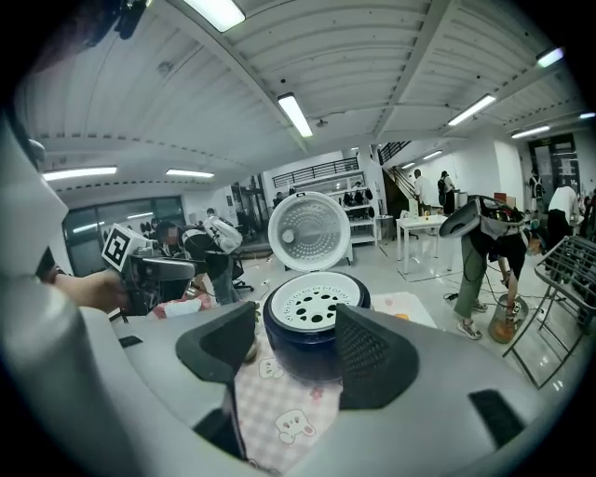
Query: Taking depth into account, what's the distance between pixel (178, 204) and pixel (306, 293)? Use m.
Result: Roughly 5.13 m.
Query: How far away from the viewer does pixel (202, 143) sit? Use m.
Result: Roughly 2.11 m.
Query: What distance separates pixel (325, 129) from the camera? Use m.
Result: Roughly 2.61 m.
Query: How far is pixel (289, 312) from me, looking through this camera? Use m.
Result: Roughly 0.34 m.
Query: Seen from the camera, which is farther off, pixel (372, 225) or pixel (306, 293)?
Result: Pixel (372, 225).
